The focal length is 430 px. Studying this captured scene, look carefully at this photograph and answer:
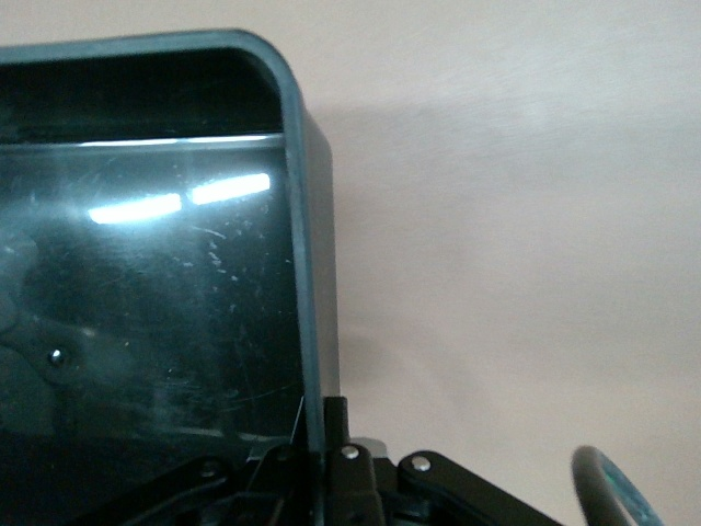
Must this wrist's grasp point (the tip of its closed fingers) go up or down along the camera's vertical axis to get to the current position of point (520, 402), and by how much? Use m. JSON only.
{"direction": "down", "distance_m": 0.025}

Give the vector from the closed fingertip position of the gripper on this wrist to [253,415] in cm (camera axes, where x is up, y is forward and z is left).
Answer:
(-1.5, 4.6, 3.9)

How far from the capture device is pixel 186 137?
0.582ft

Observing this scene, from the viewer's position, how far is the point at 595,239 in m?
0.236

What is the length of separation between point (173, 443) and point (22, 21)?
0.723ft

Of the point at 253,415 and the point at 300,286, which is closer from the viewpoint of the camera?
the point at 300,286

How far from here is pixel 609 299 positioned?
0.245 meters

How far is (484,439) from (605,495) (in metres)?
0.123

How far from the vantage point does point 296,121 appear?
0.298ft

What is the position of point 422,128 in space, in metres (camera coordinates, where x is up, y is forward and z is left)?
(0.071, 0.221, -0.036)

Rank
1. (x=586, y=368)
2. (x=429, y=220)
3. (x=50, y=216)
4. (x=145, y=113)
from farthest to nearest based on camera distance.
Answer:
(x=586, y=368), (x=429, y=220), (x=50, y=216), (x=145, y=113)

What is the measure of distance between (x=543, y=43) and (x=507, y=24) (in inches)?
0.82

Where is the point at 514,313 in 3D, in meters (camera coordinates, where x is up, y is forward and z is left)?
(-0.029, 0.246, -0.094)

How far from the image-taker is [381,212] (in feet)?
0.758

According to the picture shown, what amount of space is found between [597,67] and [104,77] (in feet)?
0.736

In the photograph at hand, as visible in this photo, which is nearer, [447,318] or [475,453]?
[447,318]

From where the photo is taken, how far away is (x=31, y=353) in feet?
0.684

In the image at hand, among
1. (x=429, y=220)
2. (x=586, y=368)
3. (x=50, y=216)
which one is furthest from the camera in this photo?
(x=586, y=368)

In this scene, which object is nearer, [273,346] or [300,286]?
[300,286]

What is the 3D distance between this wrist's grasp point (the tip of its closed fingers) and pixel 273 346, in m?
0.050

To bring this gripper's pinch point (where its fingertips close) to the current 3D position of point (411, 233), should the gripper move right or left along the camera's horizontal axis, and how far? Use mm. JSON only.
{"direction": "right", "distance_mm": 43}

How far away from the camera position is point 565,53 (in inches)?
8.40

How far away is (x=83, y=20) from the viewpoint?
20.6 centimetres

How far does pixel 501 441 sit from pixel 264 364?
0.163 meters

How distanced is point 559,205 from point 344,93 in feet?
0.429

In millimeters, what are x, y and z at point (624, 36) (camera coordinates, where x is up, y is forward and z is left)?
(115, 212, -137)

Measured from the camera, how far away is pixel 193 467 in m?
0.109
